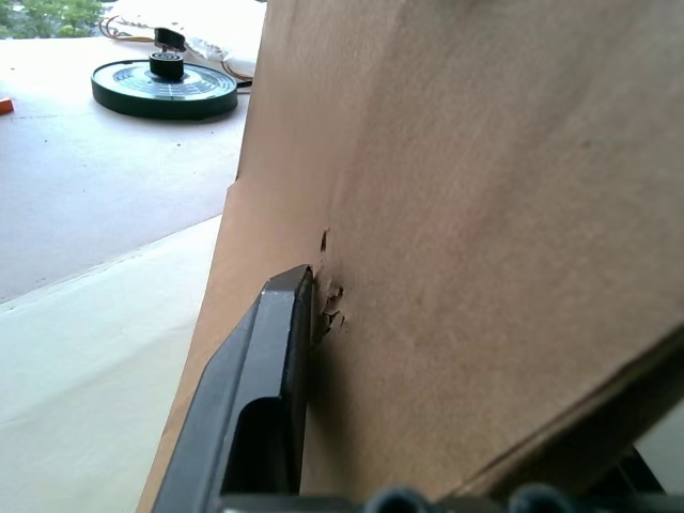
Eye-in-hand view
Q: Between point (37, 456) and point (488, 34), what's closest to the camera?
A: point (488, 34)
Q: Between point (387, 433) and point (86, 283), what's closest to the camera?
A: point (387, 433)
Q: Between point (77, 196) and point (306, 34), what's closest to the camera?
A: point (306, 34)
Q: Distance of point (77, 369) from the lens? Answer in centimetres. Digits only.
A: 14.8
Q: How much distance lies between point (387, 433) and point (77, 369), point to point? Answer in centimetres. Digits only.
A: 13.0
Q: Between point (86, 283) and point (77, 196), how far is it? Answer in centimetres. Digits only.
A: 8.6
